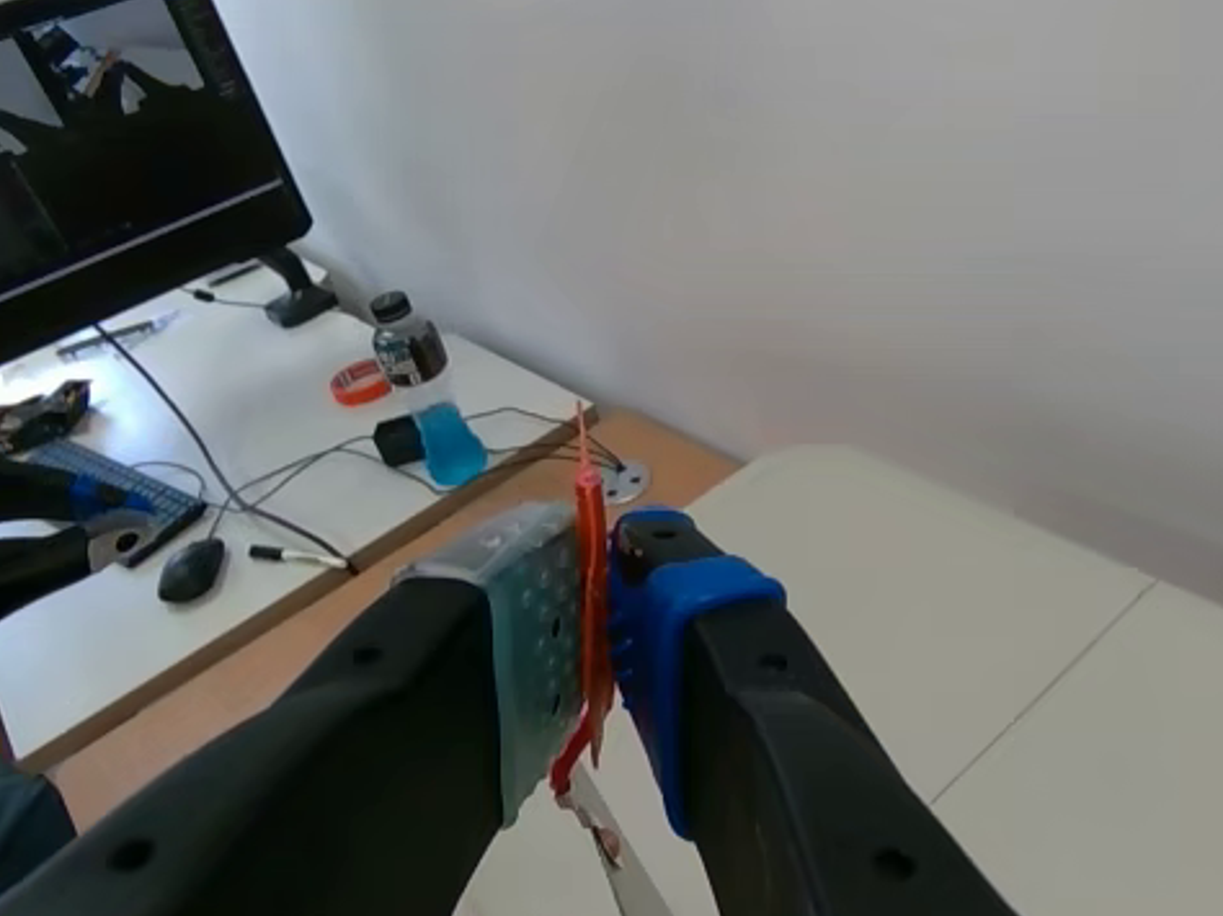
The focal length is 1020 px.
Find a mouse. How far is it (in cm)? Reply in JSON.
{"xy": [194, 566], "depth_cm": 110.8}
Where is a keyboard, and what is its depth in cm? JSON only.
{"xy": [176, 507], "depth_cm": 122.5}
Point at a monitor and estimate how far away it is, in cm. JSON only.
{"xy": [68, 145], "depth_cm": 123.7}
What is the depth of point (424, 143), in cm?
125.1
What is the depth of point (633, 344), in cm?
113.7
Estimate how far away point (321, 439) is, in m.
1.30
